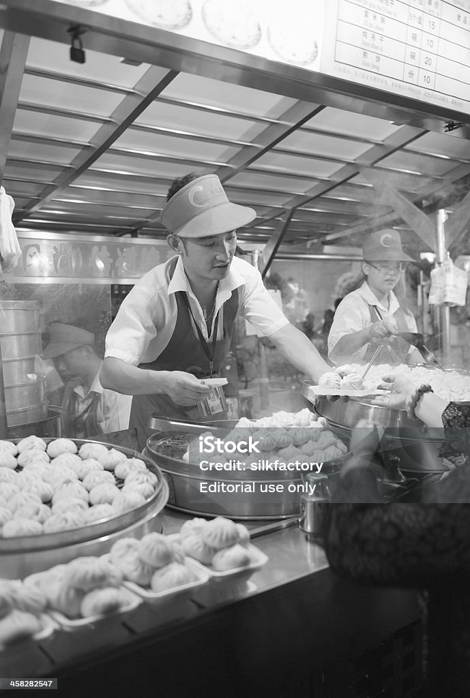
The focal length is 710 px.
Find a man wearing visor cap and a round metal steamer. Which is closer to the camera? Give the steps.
Man wearing visor cap: at (193, 311), depth ≈ 187.8 cm
Round metal steamer: at (225, 501), depth ≈ 159.0 cm
Depths: 159.0 < 187.8
Answer: round metal steamer
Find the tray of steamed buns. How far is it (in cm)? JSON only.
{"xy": [156, 568], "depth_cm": 127.4}
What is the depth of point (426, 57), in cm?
199.9
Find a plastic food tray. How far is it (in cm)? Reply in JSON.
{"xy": [227, 578], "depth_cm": 129.2}
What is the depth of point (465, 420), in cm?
164.7
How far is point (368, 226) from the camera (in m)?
2.18
